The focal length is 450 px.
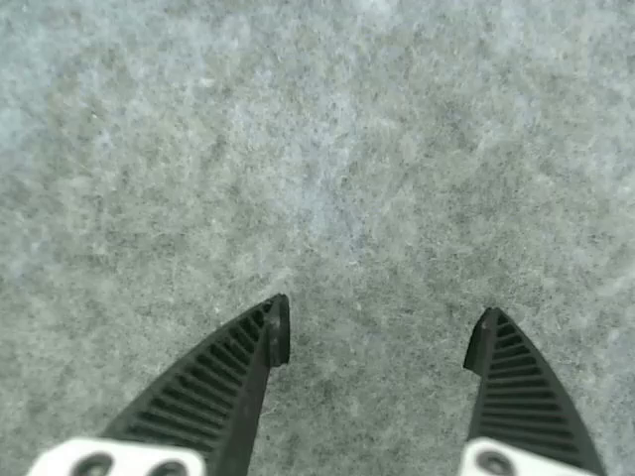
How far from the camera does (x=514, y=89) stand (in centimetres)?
15.2

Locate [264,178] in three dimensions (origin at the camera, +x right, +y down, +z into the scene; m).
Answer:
(-0.019, -0.017, 0.131)

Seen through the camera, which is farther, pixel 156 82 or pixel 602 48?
pixel 602 48

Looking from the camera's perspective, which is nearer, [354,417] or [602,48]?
[354,417]

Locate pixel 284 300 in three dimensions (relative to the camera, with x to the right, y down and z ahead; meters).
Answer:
(-0.012, 0.017, 0.122)

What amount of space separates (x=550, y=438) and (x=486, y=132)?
0.102m

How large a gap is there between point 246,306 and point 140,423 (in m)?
0.053

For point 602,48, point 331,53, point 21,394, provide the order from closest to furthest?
point 21,394 < point 331,53 < point 602,48

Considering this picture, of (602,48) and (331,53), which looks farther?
(602,48)

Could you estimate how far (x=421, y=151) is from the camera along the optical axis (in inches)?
5.65

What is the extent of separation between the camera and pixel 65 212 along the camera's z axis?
11.9 cm

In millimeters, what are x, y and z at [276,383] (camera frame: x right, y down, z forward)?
(-15, 42, 129)

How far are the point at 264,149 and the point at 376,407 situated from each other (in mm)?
84

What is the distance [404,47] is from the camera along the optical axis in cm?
14.4

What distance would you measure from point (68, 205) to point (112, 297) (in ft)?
0.089

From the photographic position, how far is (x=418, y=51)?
14.5 centimetres

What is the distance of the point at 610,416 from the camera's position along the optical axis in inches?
6.09

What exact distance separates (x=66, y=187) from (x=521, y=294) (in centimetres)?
14.1

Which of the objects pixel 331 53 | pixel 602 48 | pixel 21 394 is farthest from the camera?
pixel 602 48

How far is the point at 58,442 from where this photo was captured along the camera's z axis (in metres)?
0.117

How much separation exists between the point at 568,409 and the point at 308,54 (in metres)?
0.114

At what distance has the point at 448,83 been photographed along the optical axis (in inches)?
5.78

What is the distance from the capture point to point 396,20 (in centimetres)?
14.3
